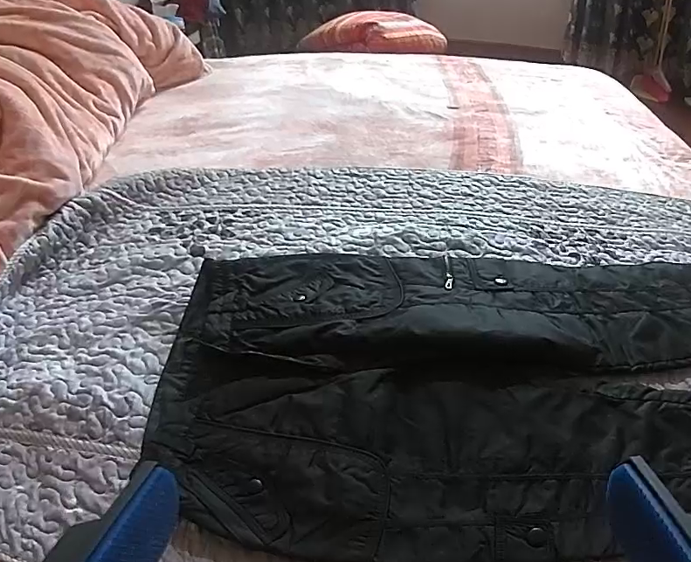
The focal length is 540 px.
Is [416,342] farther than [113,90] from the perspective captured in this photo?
No

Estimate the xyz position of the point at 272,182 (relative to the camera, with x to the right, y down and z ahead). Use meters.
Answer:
(-0.132, -0.176, 0.942)

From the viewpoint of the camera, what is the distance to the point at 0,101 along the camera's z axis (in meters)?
0.754

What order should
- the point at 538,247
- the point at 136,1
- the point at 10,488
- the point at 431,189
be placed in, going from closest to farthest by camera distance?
the point at 10,488
the point at 538,247
the point at 431,189
the point at 136,1

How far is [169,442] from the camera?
1.665ft

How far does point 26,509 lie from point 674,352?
0.777 m

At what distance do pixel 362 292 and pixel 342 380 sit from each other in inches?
5.83

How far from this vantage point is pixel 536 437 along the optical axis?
50.3 centimetres

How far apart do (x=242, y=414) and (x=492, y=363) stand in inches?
10.84

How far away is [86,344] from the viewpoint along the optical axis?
0.631 m

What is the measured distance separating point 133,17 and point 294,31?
6.640ft

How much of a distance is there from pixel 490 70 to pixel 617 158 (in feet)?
2.167

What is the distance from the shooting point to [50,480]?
492mm

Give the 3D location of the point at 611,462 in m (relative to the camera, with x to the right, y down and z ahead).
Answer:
(0.270, 0.185, 0.477)

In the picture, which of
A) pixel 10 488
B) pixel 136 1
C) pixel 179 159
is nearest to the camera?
pixel 10 488

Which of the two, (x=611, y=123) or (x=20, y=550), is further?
(x=611, y=123)

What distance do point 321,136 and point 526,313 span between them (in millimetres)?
662

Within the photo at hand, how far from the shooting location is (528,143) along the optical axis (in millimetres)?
1093

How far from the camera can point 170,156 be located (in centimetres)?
107.1

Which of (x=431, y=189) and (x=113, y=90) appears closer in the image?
(x=431, y=189)

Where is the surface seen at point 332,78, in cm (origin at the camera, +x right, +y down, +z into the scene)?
(-4.4, -57.4, 144.9)

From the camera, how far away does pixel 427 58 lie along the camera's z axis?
163.7 cm

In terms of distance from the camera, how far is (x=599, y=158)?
104.5 cm
